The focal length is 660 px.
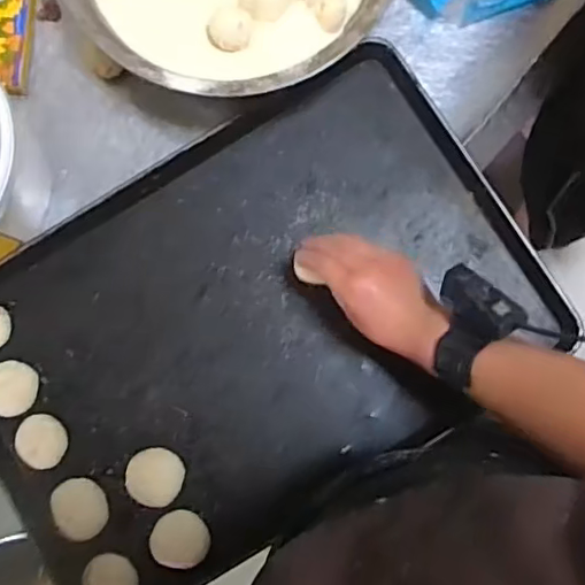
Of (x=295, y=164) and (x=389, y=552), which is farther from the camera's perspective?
(x=295, y=164)

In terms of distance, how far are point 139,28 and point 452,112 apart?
1.150 feet

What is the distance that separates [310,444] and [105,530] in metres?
0.23

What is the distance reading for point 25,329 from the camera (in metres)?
0.72

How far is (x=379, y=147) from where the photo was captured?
0.73 metres

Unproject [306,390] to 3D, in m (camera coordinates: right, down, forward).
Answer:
(0.014, 0.102, 0.695)

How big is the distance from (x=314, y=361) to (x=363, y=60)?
1.102 feet

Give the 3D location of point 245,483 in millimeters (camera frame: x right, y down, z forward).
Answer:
(-49, 198, 688)

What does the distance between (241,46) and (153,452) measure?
0.44m

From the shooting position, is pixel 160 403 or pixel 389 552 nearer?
pixel 389 552

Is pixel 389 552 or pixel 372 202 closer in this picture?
pixel 389 552

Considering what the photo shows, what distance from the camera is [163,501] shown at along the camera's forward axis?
27.22 inches

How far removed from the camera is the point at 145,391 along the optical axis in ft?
2.33

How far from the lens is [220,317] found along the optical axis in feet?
2.35

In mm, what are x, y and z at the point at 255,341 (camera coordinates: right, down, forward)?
(-39, 53, 712)

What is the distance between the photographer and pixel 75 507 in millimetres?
693

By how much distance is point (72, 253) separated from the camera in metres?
0.71

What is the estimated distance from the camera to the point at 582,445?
1.470ft

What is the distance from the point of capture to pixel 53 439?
0.70m

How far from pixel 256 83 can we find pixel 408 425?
0.37 metres

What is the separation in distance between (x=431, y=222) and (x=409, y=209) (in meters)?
0.03
